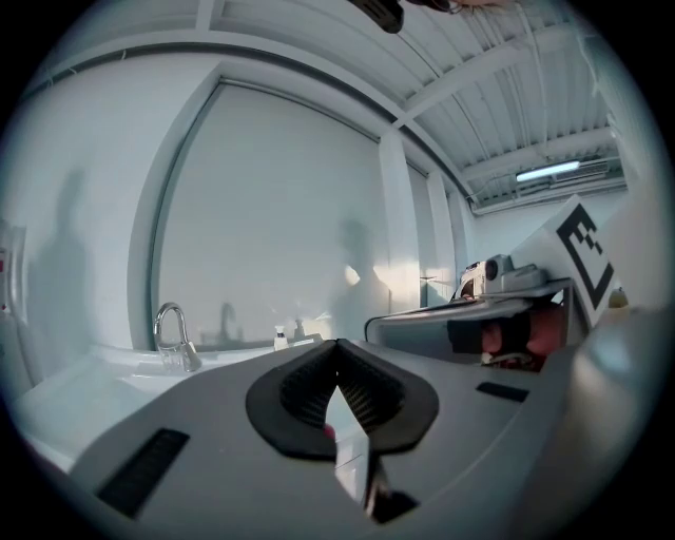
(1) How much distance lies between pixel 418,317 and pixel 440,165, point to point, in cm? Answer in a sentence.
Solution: The segment joining pixel 418,317 and pixel 440,165 has a length of 274.2 cm.
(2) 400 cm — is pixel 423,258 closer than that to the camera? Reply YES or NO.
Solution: YES.
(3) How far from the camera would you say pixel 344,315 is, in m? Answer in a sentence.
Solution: The distance from the camera to pixel 344,315 is 0.993 m.
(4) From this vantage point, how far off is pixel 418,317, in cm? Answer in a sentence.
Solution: From the viewpoint of this photo, pixel 418,317 is 8.1 cm away.
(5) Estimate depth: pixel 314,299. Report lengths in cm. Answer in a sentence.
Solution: The camera is separated from pixel 314,299 by 89.3 cm.
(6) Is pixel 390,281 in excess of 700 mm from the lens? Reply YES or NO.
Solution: YES.
